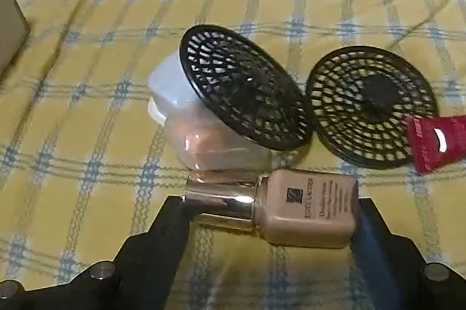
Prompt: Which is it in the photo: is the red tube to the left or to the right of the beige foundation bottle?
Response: right

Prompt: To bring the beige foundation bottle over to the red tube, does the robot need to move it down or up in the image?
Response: up

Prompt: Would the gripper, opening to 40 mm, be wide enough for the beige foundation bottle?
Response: yes

